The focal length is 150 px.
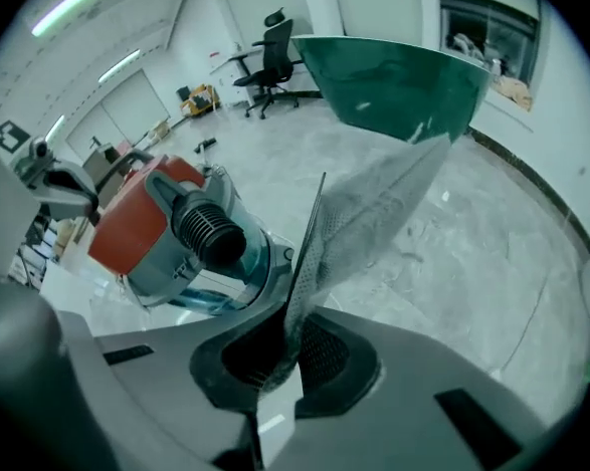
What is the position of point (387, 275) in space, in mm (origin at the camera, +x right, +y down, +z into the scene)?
(284, 125, 424)

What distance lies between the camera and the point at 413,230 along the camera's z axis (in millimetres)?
471

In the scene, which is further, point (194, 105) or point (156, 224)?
point (194, 105)

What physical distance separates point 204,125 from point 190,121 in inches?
75.08

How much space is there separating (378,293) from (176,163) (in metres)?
0.556

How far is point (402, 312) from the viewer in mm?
361

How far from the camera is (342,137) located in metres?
0.847

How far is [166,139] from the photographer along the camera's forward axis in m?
2.747

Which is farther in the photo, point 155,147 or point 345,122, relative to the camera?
point 155,147

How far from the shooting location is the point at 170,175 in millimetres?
160

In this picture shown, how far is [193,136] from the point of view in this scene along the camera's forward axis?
1.813 m

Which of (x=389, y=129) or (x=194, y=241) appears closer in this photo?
(x=194, y=241)

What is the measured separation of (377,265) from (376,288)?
73mm

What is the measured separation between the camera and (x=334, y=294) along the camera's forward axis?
1.433 feet

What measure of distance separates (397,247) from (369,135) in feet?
2.549

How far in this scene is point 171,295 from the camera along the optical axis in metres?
0.175

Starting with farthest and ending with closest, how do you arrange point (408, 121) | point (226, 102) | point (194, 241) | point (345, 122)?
point (226, 102)
point (345, 122)
point (408, 121)
point (194, 241)

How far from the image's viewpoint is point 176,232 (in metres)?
0.140

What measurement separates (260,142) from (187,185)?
3.559ft

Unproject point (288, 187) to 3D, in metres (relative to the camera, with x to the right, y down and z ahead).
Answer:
(-0.028, -0.231, 0.704)

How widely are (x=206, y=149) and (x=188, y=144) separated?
0.809 metres

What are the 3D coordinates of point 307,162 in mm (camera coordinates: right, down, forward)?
(68, -399, 775)

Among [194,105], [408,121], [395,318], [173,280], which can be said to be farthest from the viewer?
[194,105]
